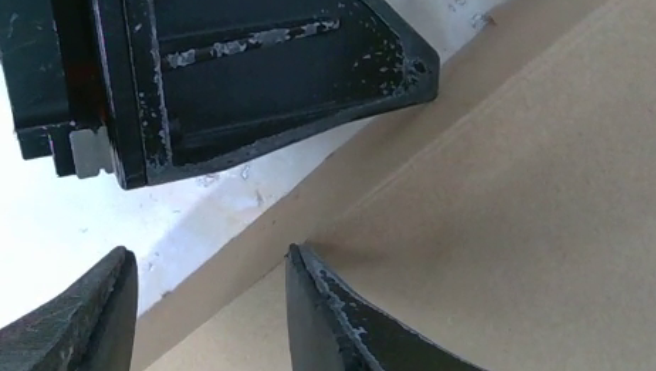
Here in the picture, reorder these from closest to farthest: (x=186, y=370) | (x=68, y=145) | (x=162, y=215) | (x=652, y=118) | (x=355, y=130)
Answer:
1. (x=68, y=145)
2. (x=652, y=118)
3. (x=186, y=370)
4. (x=355, y=130)
5. (x=162, y=215)

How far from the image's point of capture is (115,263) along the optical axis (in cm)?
12.4

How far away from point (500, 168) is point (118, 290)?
0.272 feet

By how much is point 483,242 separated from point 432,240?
11 millimetres

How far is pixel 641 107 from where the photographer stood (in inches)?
5.10

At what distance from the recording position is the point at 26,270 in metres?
0.248

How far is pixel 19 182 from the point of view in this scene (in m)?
0.234

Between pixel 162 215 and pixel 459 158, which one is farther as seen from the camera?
pixel 162 215

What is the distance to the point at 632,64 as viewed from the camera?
0.128 meters

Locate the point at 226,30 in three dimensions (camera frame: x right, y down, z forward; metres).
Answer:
(-0.021, -0.032, 0.126)

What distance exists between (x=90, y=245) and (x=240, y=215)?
6.8 cm

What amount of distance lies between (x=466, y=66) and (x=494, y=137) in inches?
1.48

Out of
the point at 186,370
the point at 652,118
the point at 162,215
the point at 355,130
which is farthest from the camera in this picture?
the point at 162,215

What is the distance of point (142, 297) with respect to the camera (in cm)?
23.8

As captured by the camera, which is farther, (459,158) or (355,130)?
(355,130)

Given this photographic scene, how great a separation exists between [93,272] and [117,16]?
5.0cm

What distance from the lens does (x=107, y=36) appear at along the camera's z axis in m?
0.102

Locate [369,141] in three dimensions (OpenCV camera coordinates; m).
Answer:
(0.012, -0.013, 0.186)

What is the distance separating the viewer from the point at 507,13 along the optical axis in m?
0.174

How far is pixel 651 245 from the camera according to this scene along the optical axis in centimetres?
13.5

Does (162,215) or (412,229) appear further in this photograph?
(162,215)

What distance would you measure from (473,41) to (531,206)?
6.2cm

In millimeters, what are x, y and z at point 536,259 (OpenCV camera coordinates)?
(43, 16, 140)
